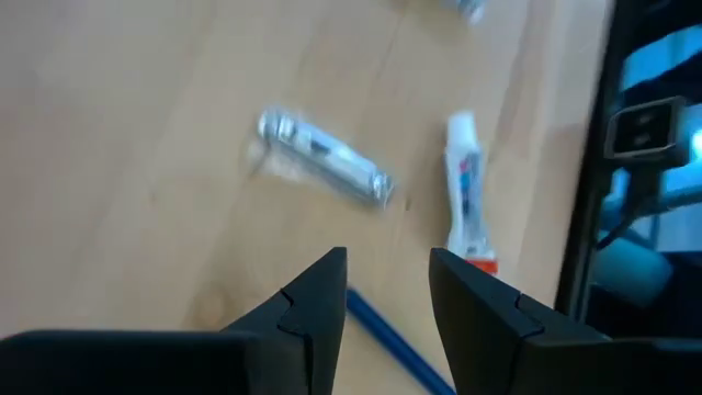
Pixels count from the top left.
Query: Ranked by vertical place in the image, with rank 1 nearest the top edge, which of the razor handle at x=396, y=346 or the tube at x=466, y=192 has the lower-numbered rank?
Result: the tube
Query: A hand reaching in from which edge of the photo is more likely to knock the tube at x=466, y=192, right or left?
Result: right
